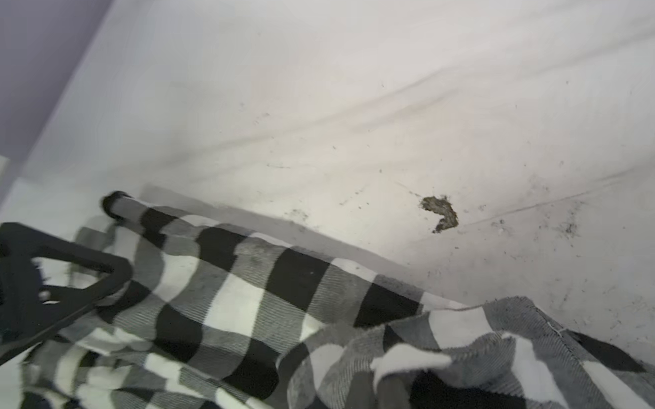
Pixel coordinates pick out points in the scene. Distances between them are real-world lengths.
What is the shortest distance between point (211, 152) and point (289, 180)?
9.9cm

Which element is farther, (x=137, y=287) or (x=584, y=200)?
(x=137, y=287)

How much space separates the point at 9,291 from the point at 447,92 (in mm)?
312

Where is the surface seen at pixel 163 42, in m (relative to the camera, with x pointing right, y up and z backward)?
(-0.200, 0.189, -0.446)

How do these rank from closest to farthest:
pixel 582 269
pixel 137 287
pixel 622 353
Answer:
pixel 622 353, pixel 582 269, pixel 137 287

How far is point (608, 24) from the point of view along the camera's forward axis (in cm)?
23.2

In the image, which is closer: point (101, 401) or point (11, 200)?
point (101, 401)

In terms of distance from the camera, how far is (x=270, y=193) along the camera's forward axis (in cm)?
31.8

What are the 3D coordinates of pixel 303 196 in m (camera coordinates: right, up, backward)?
(-0.019, 0.007, -0.303)

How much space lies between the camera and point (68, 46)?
20.34 inches

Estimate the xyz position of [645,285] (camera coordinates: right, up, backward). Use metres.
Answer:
(0.197, -0.047, -0.184)

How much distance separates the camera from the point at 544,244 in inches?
8.39

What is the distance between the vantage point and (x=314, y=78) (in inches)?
13.18

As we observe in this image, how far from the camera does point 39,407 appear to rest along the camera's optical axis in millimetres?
317

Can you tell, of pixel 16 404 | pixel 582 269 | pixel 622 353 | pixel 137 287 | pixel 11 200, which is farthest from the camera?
pixel 11 200

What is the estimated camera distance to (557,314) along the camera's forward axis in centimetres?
20.0

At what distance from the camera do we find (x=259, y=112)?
35.0 centimetres

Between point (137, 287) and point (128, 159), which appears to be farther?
point (128, 159)

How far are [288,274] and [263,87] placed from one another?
19.6 centimetres

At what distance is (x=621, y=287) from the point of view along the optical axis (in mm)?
189

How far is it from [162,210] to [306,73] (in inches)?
7.23

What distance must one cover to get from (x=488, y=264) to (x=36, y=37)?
0.608 metres

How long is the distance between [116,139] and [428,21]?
0.368 meters
